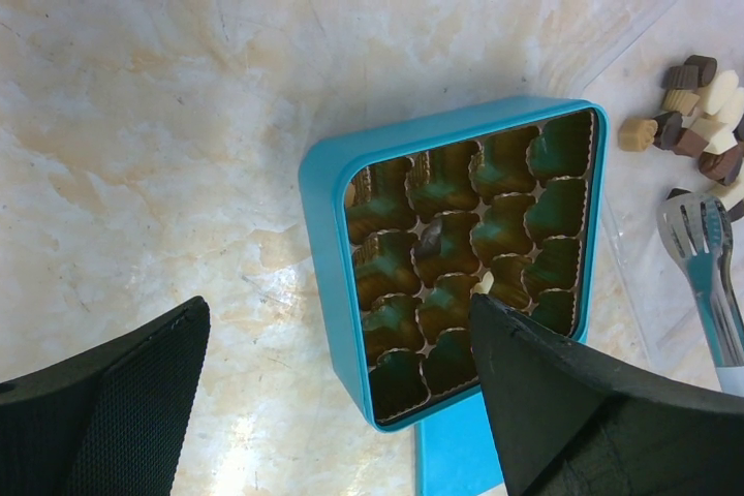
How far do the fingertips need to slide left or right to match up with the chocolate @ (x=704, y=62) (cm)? Right 28.6 cm.
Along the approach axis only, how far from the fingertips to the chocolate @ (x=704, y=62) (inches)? ~10.0 in.
